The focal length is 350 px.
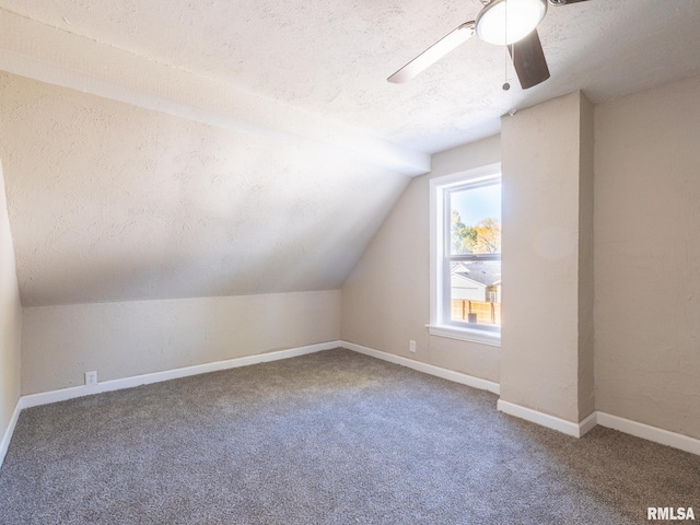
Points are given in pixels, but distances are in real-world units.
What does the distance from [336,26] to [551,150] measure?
5.61 feet

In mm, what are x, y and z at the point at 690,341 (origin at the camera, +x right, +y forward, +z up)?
(2100, 2180, -489)

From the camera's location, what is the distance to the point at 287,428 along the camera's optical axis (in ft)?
8.21

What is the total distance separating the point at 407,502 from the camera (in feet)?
5.61

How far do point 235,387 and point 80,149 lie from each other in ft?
7.49

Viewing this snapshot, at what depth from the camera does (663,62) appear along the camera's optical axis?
6.66ft

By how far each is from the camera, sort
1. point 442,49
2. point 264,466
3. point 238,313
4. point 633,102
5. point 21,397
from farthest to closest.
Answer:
point 238,313
point 21,397
point 633,102
point 264,466
point 442,49

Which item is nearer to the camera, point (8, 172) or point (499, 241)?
point (8, 172)

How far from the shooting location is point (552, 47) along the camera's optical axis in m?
1.91

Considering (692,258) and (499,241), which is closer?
(692,258)

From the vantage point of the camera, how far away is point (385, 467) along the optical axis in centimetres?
200

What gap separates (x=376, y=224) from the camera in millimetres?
4137

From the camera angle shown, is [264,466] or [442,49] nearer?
[442,49]

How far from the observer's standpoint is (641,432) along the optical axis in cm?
233

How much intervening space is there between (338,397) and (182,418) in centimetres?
124

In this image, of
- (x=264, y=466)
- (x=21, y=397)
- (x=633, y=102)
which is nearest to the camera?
(x=264, y=466)

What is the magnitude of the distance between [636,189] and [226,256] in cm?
332

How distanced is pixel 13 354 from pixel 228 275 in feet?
5.59

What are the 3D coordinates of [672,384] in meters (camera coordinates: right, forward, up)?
(2.04, 2.24, -0.77)

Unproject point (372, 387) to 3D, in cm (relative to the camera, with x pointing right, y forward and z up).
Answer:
(21, 330, -117)

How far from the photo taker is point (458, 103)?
2.52 meters

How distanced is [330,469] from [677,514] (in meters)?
1.65

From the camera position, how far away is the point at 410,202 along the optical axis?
3848 millimetres
